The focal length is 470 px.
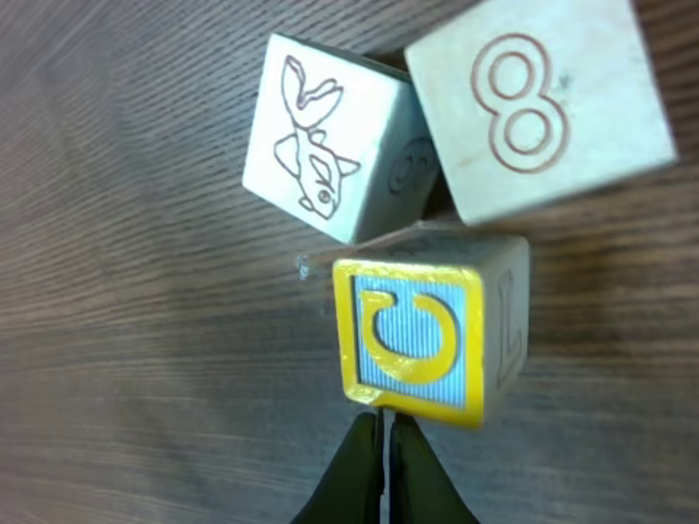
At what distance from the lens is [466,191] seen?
7.1 cm

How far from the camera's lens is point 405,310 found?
0.08 meters

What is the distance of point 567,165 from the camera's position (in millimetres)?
62

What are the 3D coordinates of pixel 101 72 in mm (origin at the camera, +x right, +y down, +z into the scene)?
(-83, -64, 165)

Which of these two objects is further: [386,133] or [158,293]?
[158,293]

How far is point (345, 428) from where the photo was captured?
0.456 ft

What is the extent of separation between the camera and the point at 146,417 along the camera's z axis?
202mm

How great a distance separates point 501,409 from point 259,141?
0.08m

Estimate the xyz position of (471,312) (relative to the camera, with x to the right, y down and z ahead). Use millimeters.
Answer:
(20, 8, 75)

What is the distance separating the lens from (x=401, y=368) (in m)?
0.09

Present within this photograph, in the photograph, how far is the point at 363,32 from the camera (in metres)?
0.11

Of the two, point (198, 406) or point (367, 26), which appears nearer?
point (367, 26)

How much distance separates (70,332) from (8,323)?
0.209ft

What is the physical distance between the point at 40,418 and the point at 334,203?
26.1 cm

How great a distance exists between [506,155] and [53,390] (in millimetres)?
262

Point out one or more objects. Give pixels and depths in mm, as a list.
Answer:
- fish cube [321, 139]: 84 mm
- yellow-framed blue cube [412, 338]: 83 mm

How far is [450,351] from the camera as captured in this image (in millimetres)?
79

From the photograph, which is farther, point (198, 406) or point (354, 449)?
point (198, 406)
